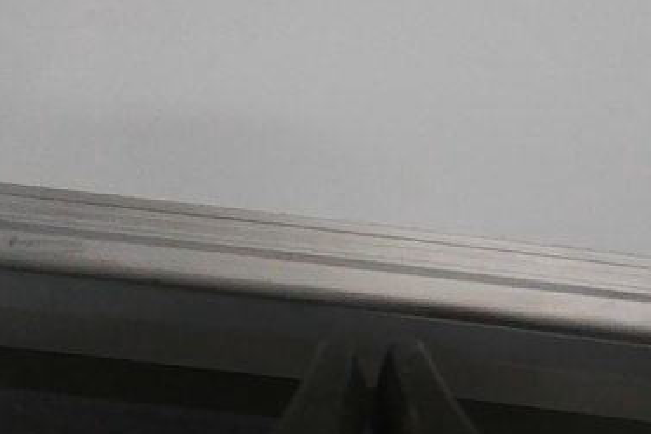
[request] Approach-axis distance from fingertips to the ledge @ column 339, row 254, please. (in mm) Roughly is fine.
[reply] Roughly 92 millimeters.
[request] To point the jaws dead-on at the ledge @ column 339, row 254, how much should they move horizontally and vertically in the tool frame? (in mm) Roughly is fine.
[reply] Shift 7 millimeters left and 24 millimeters down.
